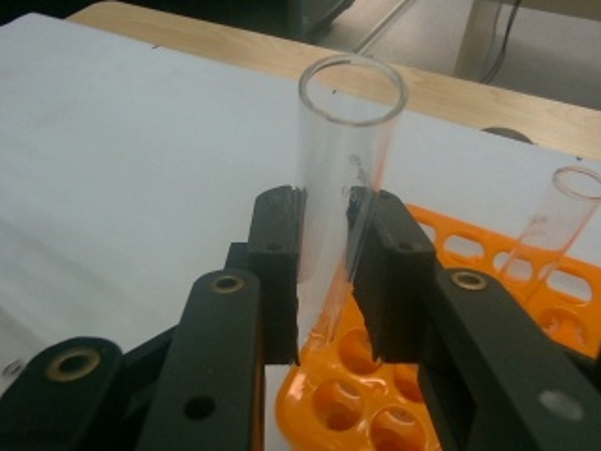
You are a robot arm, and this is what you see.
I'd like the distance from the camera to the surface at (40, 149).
~318 millimeters
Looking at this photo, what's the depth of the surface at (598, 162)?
~289 millimeters
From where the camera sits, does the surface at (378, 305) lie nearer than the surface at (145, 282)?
yep
